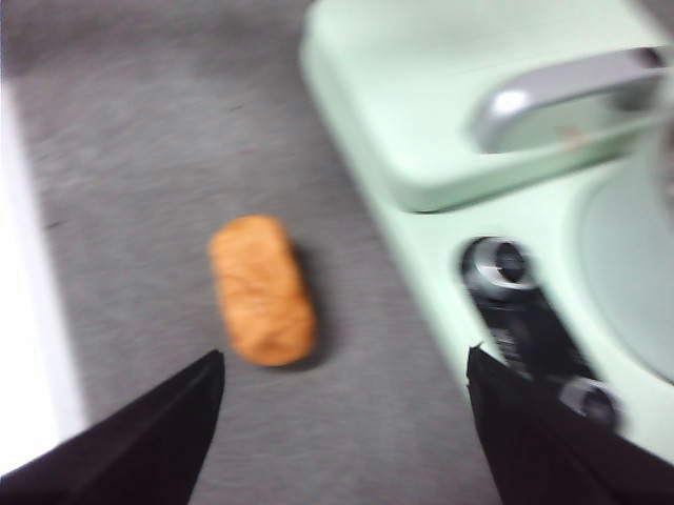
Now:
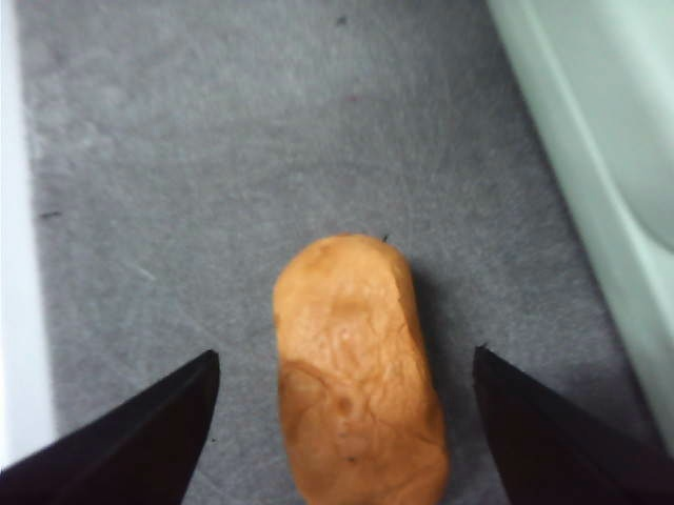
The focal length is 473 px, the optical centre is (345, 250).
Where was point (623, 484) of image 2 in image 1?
on the gripper
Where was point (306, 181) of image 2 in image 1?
[222, 198]
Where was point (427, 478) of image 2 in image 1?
[300, 322]
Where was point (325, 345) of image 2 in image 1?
[244, 265]
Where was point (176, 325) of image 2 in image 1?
[146, 284]
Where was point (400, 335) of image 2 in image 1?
[282, 256]
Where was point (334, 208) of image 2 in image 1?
[240, 212]
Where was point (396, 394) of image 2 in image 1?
[282, 283]
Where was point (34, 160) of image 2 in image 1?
[40, 192]
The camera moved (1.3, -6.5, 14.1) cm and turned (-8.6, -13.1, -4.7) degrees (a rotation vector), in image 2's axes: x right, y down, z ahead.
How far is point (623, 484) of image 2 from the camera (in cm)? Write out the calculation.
Same point in image 1: it moves with the camera, so can't triangulate
Depth ≈ 6.7 cm
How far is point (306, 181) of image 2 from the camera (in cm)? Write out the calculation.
Same point in image 1: (222, 198)
Lens distortion: small
Corrected for the turn = (222, 198) rotated by (8.6, 13.1, 4.7) degrees = (339, 121)
Parallax in y = 121 - 181 = -60 px
Pixels from centre = 121 - 250 = -129 px
Depth = (focal length × move down - pixels from centre × move ahead) / parallax = (473 × (-6.5) - (-129) × 14.1) / (-60) = (-3074.5 - (-1818.9)) / (-60) = -1255.6 / (-60) = 20.9 cm
